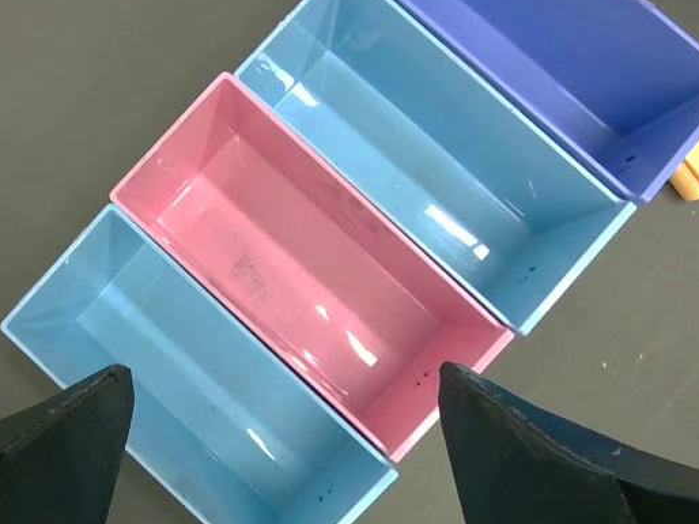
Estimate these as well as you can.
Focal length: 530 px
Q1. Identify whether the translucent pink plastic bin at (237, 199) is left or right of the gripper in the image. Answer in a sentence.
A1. To grasp the translucent pink plastic bin at (237, 199), the jaws have to slide left.

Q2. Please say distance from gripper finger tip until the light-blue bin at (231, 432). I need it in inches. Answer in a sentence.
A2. The gap from the gripper tips to the light-blue bin at (231, 432) is around 6.2 in.

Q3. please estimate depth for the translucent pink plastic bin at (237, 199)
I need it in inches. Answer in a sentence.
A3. The translucent pink plastic bin at (237, 199) has a depth from the camera of 11.6 in.

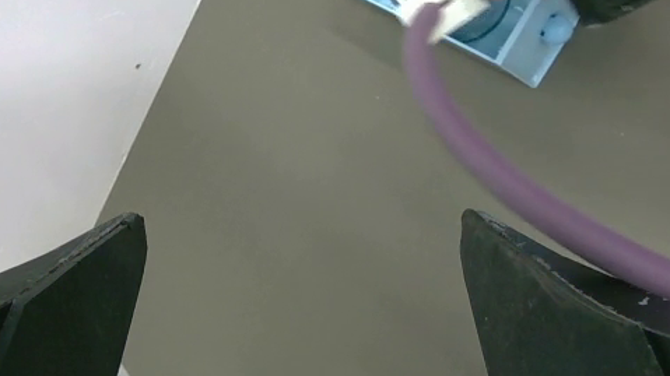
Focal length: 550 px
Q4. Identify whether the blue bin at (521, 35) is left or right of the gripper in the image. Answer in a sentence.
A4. To grasp the blue bin at (521, 35), the jaws have to slide right.

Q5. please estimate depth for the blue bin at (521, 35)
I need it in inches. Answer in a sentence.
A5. The blue bin at (521, 35) has a depth from the camera of 12.5 in.

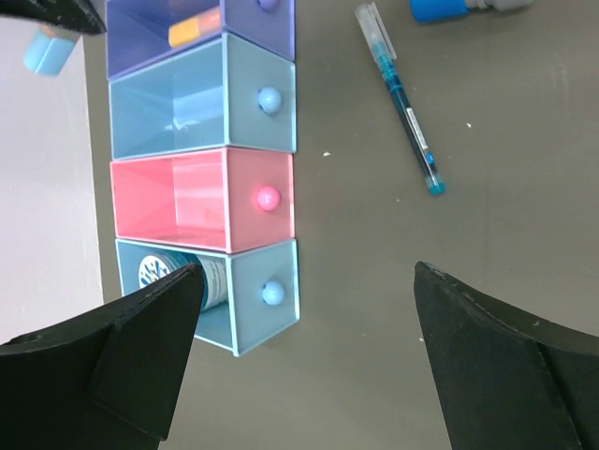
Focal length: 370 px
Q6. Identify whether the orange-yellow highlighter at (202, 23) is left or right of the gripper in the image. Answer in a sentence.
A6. To grasp the orange-yellow highlighter at (202, 23), the jaws have to slide left.

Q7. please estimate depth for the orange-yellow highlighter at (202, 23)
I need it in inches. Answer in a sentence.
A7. The orange-yellow highlighter at (202, 23) has a depth from the camera of 13.2 in.

